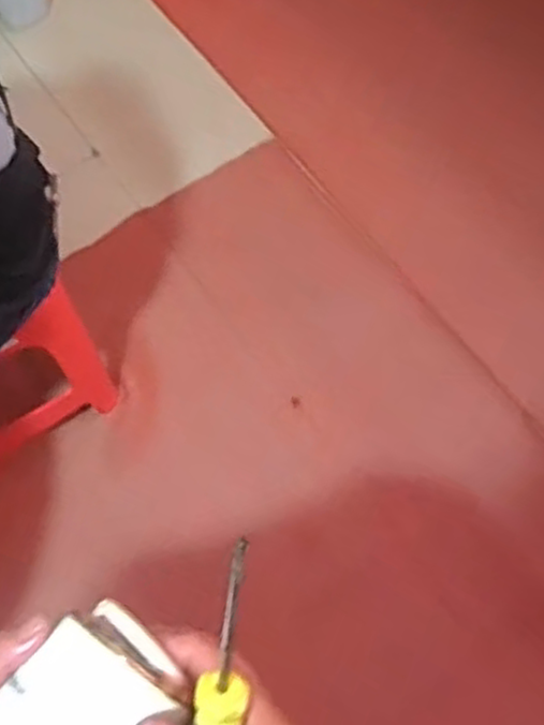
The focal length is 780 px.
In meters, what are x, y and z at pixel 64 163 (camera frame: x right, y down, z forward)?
(-0.489, -0.470, 1.797)

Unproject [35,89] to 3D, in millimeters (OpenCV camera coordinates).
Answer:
(-590, -681, 1893)

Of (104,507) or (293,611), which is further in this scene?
(293,611)

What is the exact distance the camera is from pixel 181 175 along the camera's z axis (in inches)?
77.43

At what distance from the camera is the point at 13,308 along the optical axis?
111.2 centimetres

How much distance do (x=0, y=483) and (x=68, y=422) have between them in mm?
176

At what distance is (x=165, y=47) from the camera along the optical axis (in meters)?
1.934

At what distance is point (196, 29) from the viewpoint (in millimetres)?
2444

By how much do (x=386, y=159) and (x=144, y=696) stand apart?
2493mm

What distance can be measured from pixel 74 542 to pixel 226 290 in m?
0.637

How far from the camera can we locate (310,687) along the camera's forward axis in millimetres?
1671

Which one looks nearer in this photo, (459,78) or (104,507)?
(104,507)

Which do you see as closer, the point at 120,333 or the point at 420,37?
the point at 120,333

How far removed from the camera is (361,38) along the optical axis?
2485mm

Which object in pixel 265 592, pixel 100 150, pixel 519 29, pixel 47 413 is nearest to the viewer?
pixel 47 413

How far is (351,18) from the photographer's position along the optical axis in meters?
2.475

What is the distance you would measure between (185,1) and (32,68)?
2.147 feet

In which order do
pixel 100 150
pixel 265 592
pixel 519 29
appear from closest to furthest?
pixel 265 592, pixel 100 150, pixel 519 29

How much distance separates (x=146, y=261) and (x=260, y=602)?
0.792m

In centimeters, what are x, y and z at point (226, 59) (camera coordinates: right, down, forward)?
(-15.0, -99.5, 253.3)

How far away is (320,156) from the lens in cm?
267.4

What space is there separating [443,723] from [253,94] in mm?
1997

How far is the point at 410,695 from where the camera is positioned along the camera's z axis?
1.658 m
